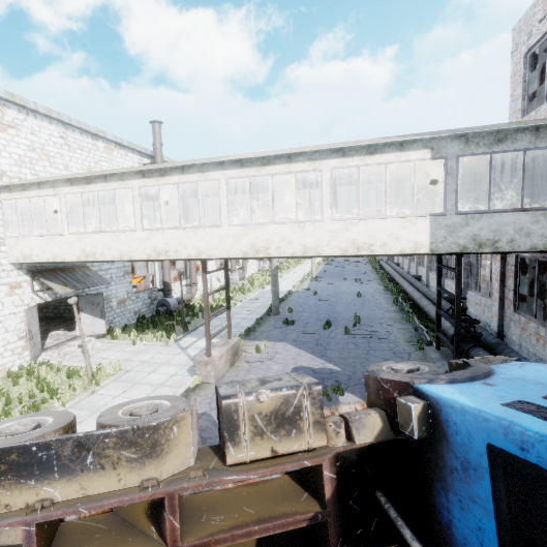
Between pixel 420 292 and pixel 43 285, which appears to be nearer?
pixel 43 285

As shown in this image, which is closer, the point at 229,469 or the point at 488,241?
the point at 229,469

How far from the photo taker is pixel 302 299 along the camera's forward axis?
27.0m

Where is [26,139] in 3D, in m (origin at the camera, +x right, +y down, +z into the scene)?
(-10.68, -5.81, 13.58)

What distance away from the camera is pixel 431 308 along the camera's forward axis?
17.0 metres

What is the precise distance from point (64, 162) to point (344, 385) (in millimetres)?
16144

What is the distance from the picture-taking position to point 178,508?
3.78 m

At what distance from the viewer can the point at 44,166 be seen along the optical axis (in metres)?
14.5

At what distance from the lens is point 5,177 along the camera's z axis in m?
12.7

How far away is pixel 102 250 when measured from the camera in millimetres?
11678

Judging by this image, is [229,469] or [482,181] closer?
[229,469]

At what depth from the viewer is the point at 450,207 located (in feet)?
29.8

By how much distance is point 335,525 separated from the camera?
4316 mm

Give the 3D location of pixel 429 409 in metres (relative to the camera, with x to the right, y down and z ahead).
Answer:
(2.03, 1.78, 4.48)

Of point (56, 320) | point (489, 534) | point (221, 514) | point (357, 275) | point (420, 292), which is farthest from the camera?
point (357, 275)

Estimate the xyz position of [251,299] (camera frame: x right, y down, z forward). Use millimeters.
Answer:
(-1873, 2122, 27394)

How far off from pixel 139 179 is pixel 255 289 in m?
22.7

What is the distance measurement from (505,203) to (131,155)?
1994 cm

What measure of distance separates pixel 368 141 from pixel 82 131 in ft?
48.6

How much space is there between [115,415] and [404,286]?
23.3 metres

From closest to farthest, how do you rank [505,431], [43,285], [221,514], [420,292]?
[505,431] → [221,514] → [43,285] → [420,292]

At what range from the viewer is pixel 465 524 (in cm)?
401

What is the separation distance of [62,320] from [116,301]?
14.5 ft
